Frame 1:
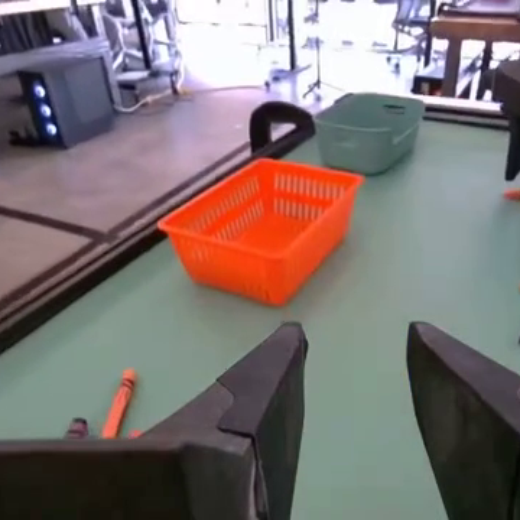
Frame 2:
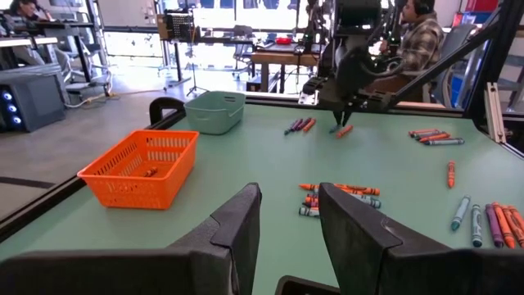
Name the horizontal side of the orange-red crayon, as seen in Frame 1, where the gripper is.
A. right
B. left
A. right
